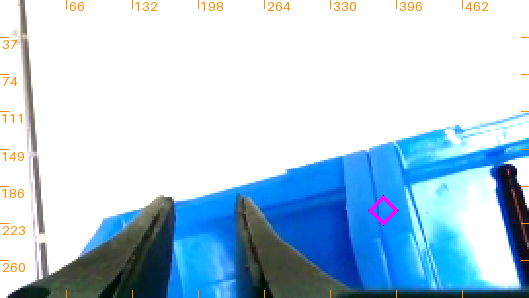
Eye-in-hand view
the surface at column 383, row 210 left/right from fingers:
Right by 6.7 centimetres
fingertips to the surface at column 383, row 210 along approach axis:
1.8 centimetres
